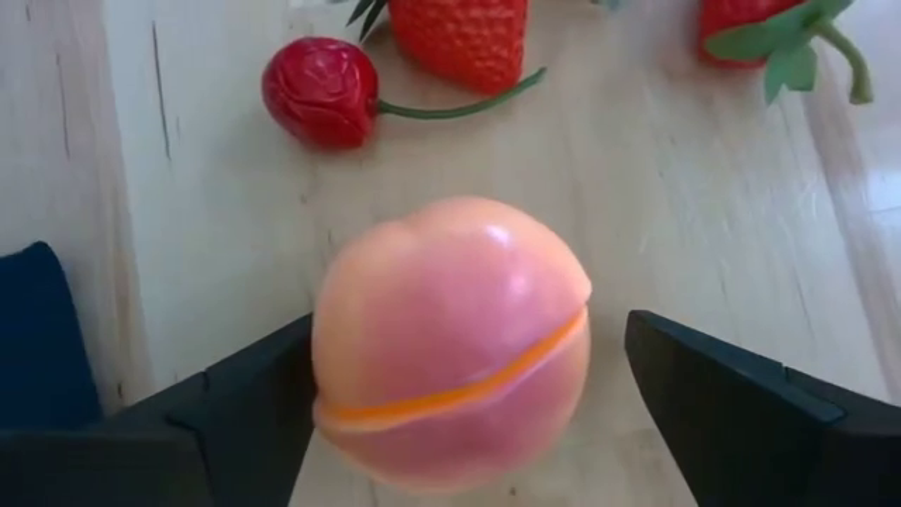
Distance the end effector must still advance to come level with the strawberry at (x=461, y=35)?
Close to 1.3 centimetres.

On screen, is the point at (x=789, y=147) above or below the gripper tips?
The point at (x=789, y=147) appears above the gripper tips in the photo.

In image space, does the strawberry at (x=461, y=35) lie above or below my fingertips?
In the camera image, the strawberry at (x=461, y=35) is above the fingertips.

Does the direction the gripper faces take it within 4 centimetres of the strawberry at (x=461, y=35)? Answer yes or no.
no

